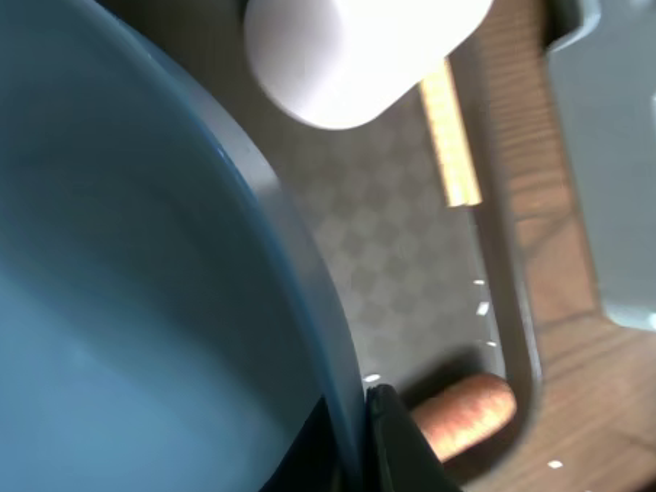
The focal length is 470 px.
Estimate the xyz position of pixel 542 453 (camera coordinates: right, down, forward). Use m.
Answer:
(0.123, 0.119, 0.264)

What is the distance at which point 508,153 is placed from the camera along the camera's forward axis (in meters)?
0.24

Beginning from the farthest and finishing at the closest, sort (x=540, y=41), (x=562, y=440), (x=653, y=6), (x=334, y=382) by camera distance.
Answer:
(x=562, y=440) → (x=540, y=41) → (x=653, y=6) → (x=334, y=382)

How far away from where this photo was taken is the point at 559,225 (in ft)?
0.84

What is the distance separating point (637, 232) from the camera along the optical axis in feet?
0.77

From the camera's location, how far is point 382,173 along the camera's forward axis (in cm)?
22.0

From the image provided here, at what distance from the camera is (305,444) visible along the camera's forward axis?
0.220 feet

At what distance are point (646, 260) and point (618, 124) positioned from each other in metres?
0.07

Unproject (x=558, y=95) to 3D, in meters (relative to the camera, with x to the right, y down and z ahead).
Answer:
(0.125, -0.082, 0.247)

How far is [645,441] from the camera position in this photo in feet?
0.95

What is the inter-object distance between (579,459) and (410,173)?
0.20m

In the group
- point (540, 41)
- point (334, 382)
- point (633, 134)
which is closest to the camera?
point (334, 382)

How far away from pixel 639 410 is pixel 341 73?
28.2 cm

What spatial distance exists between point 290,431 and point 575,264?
0.709 ft

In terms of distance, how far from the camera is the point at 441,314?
23.5 centimetres

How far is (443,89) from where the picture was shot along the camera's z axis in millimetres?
222

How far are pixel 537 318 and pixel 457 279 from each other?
0.196 ft

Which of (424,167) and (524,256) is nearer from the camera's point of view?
(424,167)

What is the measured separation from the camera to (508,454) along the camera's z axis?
0.24m

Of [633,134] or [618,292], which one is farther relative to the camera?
[618,292]

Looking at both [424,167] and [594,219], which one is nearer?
[424,167]

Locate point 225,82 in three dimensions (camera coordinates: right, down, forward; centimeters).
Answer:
(-4.2, -6.8, 19.6)
